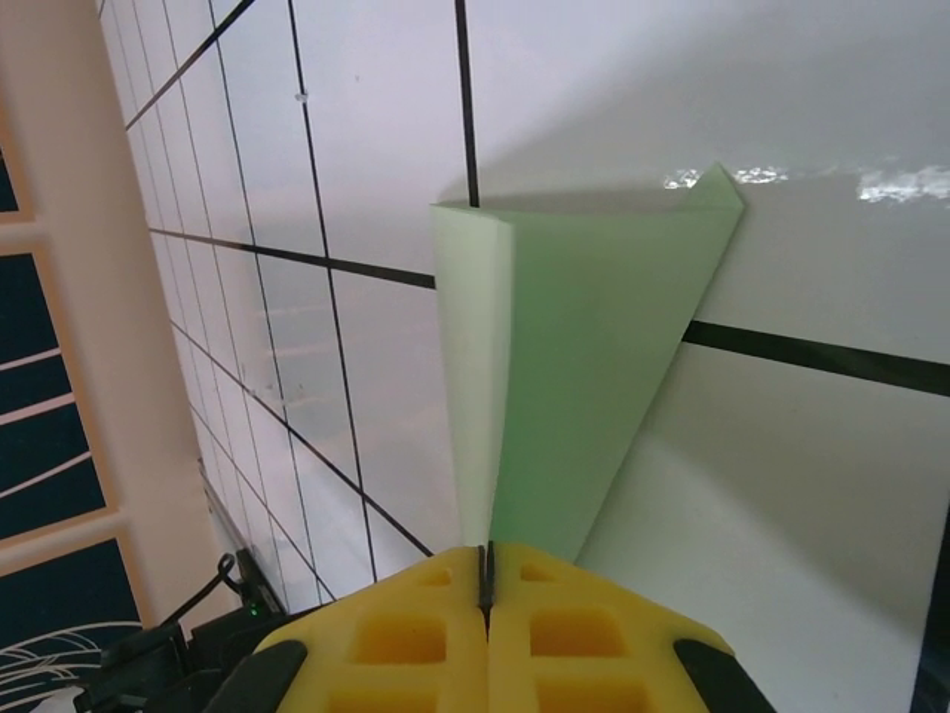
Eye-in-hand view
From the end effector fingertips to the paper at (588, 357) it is 0.039 m.
